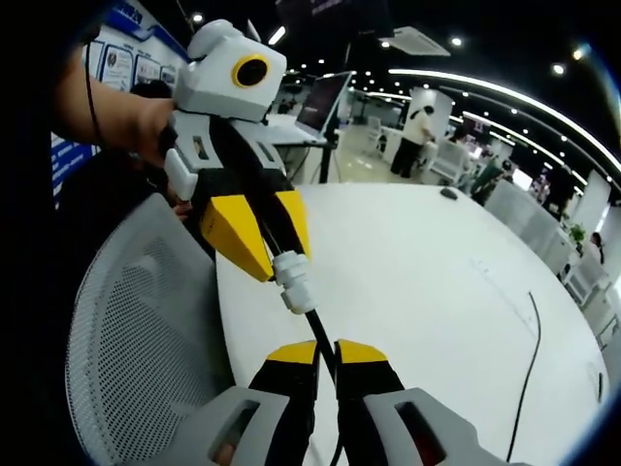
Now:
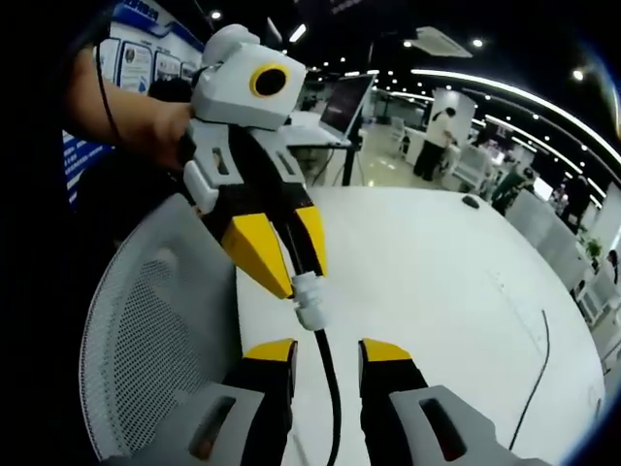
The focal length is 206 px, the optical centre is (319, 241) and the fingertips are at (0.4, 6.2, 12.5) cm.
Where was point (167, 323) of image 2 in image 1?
[151, 327]
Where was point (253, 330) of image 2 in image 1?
[237, 330]
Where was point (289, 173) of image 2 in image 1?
[269, 160]
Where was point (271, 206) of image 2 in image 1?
[250, 190]
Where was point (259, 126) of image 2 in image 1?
[240, 117]
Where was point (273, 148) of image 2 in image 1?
[253, 137]
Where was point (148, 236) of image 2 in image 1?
[129, 234]
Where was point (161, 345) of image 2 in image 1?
[147, 350]
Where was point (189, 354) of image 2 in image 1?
[175, 360]
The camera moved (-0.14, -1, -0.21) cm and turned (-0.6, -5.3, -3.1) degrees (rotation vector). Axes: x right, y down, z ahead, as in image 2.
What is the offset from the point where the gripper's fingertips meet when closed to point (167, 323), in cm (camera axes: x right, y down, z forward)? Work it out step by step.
Same point in image 1: (151, 327)
Lens distortion: large, but it has little effect on this depth
With the camera's turn undone = (151, 327) rotated by (0.6, 5.3, 3.1) degrees = (177, 311)
Disparity in y = 311 - 323 = -12 px
Pixels from centre = 311 - 241 = 70 px
Depth = (focal length * move down - pixels from centre * move ahead) / disparity = (206 * (-1) - 70 * (-0.21)) / (-12) = (-206 - (-14.7)) / (-12) = -191.3 / (-12) = 15.9 cm
Right of the camera ≈ -16.0 cm
Down from the camera ≈ 8.7 cm
Offset = (right, down, depth) - fingertips = (-16.0, 8.7, 15.9) - (0.4, 6.2, 12.5) = (-16.4, 2.5, 3.4) cm
Between the fingers? no
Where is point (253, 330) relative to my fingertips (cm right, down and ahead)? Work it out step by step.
Same point in image 1: (237, 330)
Lens distortion: too large to triangulate
Depth ≈ 26.0 cm
Right of the camera ≈ -9.3 cm
Down from the camera ≈ 12.6 cm
Offset = (right, down, depth) - fingertips = (-9.3, 12.6, 26.0) - (0.4, 6.2, 12.5) = (-9.7, 6.4, 13.5) cm
Between the fingers? no
